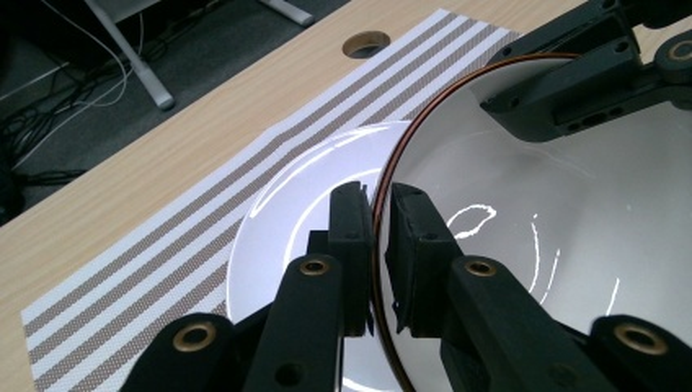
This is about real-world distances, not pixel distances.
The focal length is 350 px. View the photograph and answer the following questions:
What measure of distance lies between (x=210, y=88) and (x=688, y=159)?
65.51 inches

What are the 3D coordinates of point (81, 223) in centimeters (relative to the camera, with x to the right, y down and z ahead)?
(-21.5, 2.3, 28.8)

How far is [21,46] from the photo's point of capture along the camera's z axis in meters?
1.657

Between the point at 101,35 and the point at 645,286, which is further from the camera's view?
the point at 101,35

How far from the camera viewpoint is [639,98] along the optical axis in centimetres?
9.0

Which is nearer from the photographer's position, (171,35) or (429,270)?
(429,270)

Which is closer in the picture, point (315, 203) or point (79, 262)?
point (315, 203)

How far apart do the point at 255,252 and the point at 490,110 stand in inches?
6.48

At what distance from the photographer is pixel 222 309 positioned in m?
0.216

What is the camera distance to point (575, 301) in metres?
0.125

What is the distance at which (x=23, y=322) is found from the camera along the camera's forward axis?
24.1cm

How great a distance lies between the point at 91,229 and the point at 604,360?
0.333 meters

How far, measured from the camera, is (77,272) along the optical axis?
0.844 ft

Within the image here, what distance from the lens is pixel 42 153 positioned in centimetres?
152.0

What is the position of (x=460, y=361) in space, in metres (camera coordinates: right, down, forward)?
(0.020, 0.029, 0.061)

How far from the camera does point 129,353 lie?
0.211 m

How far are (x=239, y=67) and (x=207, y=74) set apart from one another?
0.502ft
